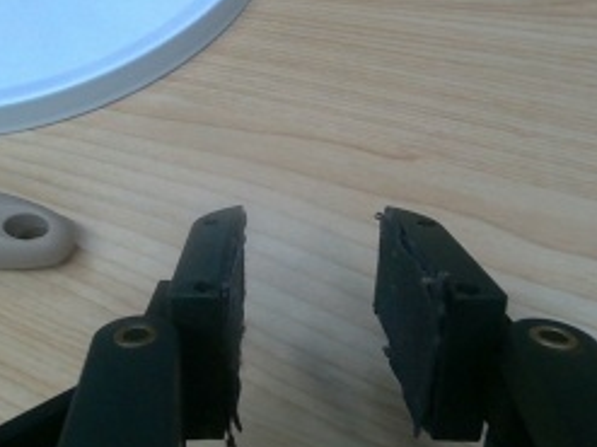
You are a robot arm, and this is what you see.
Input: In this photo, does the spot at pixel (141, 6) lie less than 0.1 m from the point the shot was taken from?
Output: no
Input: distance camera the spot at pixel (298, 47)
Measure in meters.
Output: 0.199
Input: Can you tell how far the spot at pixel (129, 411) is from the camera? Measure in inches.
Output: 2.2
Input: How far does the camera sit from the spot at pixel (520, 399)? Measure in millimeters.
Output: 66
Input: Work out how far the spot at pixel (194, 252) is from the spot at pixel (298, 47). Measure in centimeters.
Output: 13.4
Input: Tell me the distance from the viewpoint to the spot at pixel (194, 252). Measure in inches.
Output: 3.4
